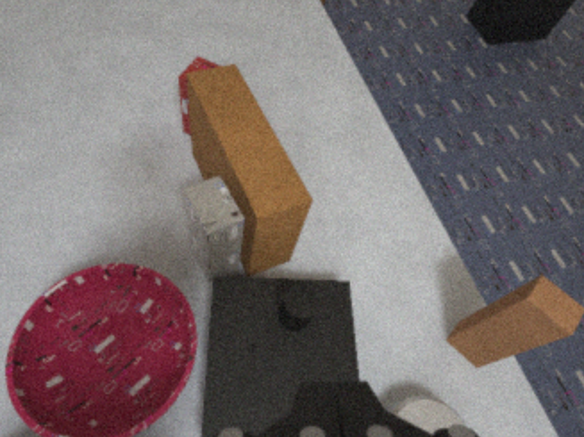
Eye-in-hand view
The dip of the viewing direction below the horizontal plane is 59 degrees.
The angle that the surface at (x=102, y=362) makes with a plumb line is 90 degrees.
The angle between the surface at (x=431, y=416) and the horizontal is 0 degrees.
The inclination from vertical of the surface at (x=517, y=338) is 0 degrees.
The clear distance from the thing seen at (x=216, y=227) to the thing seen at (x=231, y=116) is 0.006 m.
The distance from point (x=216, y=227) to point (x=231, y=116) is 0.113 m.
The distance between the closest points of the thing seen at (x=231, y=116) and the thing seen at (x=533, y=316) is 0.190 m.
